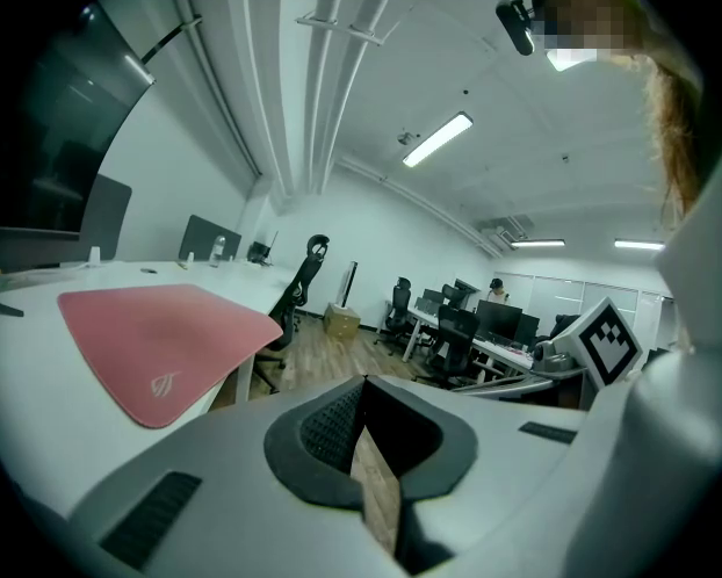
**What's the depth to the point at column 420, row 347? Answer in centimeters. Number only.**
333.3

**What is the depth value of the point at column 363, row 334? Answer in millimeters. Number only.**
3262

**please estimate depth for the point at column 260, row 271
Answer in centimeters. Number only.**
144.6

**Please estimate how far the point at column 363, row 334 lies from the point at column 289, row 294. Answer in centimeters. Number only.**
242.3

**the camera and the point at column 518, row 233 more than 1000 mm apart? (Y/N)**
Y

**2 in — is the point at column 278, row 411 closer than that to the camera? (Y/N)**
N

